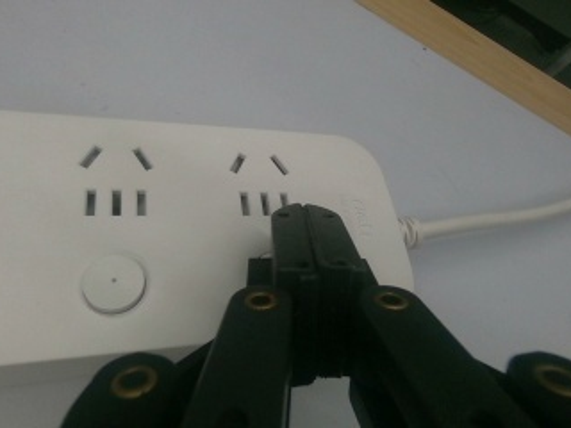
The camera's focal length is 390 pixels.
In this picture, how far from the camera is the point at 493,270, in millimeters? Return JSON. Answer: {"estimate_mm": 184}
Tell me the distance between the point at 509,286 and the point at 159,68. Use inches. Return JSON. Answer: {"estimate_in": 7}
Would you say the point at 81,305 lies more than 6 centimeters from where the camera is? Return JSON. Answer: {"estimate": true}
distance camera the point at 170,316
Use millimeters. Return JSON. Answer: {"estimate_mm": 95}
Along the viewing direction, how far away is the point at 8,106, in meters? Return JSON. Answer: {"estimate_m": 0.14}
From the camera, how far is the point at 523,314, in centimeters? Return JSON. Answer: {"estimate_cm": 18}
